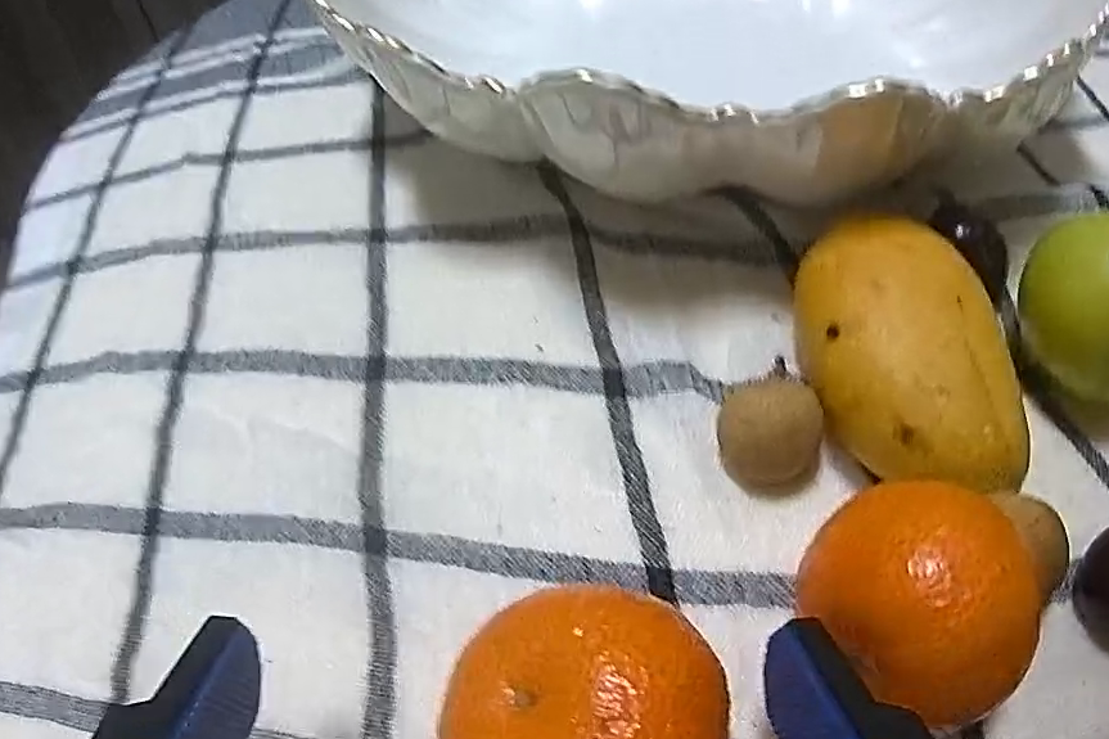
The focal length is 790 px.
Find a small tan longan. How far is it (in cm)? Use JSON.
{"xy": [769, 429], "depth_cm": 15.6}
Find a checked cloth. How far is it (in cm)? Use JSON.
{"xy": [261, 365], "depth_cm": 21.0}
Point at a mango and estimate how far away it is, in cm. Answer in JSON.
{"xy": [909, 348], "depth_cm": 14.6}
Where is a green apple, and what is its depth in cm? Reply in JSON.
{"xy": [1103, 306], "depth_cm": 14.0}
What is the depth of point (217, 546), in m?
0.18
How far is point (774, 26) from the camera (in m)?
0.28
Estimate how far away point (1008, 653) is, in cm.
10.3
